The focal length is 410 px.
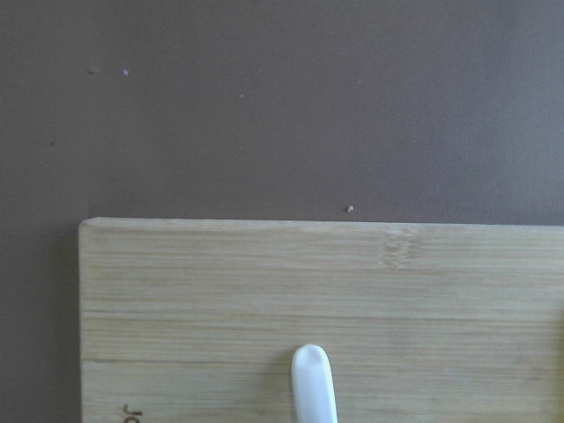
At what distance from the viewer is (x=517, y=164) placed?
196mm

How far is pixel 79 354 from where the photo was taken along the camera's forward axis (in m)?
0.203

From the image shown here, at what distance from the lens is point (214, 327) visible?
18.4cm

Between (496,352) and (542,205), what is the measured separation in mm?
74

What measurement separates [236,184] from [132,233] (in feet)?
0.172

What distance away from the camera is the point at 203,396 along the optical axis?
0.612 feet

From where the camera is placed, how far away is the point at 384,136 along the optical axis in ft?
0.640

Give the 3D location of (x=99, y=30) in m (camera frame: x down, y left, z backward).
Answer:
(-0.085, 0.087, -0.192)

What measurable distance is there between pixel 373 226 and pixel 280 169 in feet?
0.168

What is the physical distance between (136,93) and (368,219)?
4.99 inches

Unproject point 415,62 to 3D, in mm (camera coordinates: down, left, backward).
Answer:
(-70, -63, -192)

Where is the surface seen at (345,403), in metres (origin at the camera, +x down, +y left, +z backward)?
(0.089, -0.028, -0.187)

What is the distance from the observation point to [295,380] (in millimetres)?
175

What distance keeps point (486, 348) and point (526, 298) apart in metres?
0.029

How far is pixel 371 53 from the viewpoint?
192mm

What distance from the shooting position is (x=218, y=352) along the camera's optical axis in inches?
7.28

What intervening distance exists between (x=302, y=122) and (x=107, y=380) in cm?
15.0

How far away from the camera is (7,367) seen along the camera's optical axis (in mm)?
204
